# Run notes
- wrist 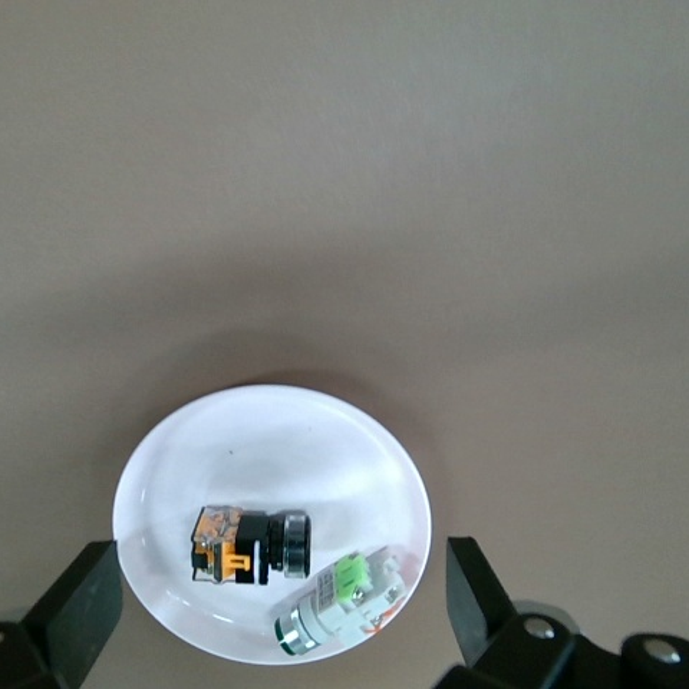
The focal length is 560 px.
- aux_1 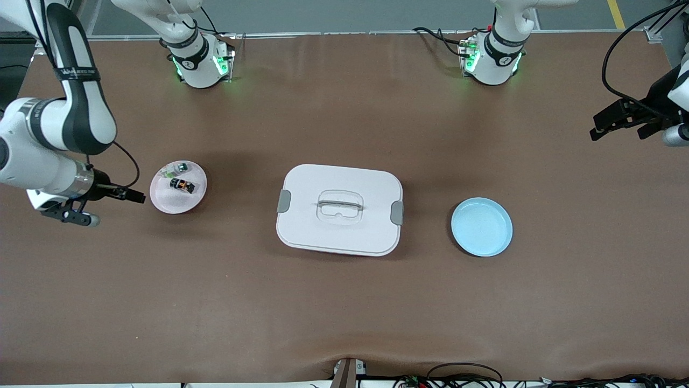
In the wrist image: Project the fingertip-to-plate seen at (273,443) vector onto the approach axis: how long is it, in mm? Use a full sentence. The gripper's remaining advance to be level with the plate seen at (273,443) is 159mm.
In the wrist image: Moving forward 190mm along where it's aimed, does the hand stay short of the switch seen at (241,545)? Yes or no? no
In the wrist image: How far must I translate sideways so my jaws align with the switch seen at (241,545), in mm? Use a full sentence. I need to move sideways to line up with the switch seen at (241,545), and the move is 30mm to the left.
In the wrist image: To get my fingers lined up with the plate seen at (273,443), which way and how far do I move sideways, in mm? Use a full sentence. The arm's lateral step to align the jaws with the plate seen at (273,443) is 14mm to the left.
